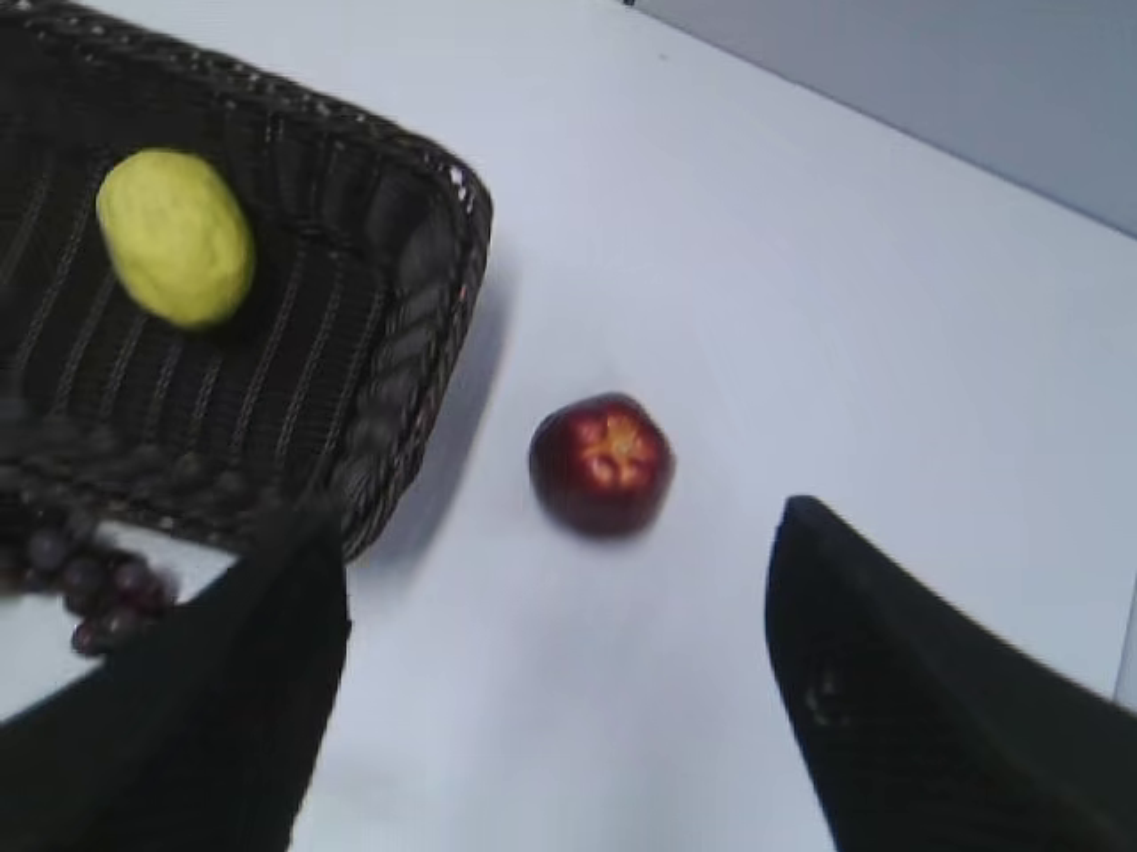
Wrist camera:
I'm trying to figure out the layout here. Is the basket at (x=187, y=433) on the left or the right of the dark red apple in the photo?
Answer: left
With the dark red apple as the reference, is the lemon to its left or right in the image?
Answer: left
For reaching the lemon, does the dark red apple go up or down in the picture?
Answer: up
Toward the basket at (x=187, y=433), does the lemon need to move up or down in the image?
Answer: down
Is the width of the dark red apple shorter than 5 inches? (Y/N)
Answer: Y
